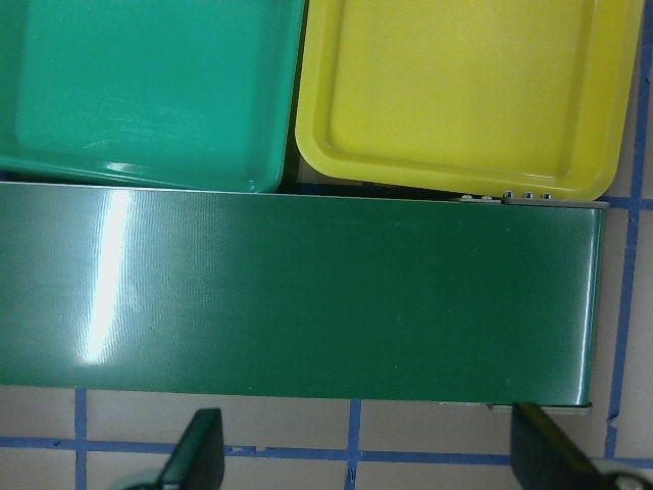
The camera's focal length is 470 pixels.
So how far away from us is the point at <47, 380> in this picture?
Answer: 13.7 inches
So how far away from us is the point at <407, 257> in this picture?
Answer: 13.6 inches
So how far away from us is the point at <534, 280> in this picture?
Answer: 13.7 inches
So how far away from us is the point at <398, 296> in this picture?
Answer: 13.7 inches
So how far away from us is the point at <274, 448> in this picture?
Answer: 16.9 inches
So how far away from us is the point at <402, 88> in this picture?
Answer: 15.8 inches
